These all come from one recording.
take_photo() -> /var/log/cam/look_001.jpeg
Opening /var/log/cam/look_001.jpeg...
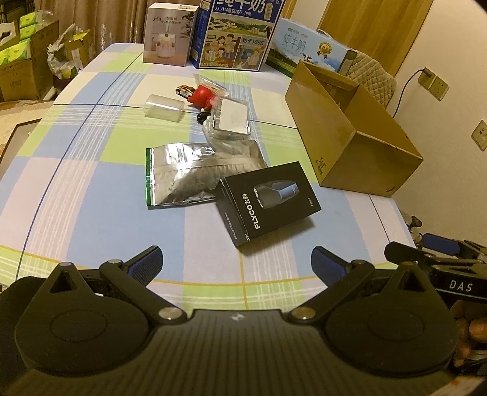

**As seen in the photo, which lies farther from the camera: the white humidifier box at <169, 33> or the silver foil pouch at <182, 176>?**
The white humidifier box.

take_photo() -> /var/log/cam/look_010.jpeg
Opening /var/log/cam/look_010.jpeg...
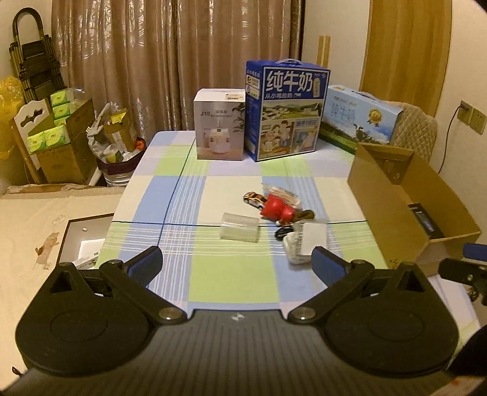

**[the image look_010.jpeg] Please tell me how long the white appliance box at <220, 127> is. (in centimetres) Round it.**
Approx. 21 cm.

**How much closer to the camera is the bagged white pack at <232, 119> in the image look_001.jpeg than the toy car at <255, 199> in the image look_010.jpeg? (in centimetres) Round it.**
13 cm.

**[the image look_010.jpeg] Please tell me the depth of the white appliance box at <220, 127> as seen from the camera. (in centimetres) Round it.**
Approx. 59 cm.

